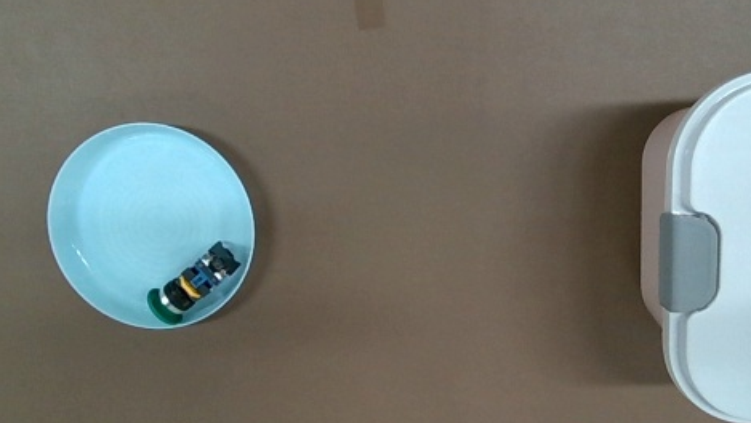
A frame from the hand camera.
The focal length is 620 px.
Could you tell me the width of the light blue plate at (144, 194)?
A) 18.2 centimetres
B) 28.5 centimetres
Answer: A
